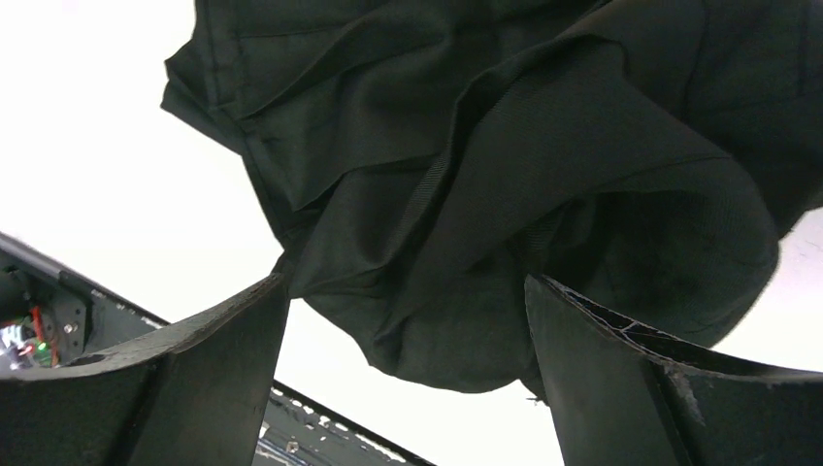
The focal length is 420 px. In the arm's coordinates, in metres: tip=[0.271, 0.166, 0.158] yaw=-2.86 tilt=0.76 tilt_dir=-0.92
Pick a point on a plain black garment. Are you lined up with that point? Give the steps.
Plain black garment: at (484, 141)
Spot straight below the gripper: (427, 262)
Offset right in the picture ≈ 0.024 m
Offset up in the picture ≈ 0.049 m
Picture right, in the arm's axes = (cos(yaw), sin(yaw)) = (cos(-2.86), sin(-2.86)) = (-0.961, -0.278)
Picture up, in the arm's axes = (-sin(yaw), cos(yaw)) = (0.278, -0.961)
Move = offset right × picture right + offset up × picture up = 0.024 × (-0.961, -0.278) + 0.049 × (0.278, -0.961) = (-0.009, -0.054) m
New position = tip + move = (0.271, 0.166) + (-0.009, -0.054) = (0.262, 0.112) m
Distance to move = √((-0.009)² + (-0.054)²) = 0.055 m
Lined up (within 0.02 m)? 0.055 ≥ 0.02, so no
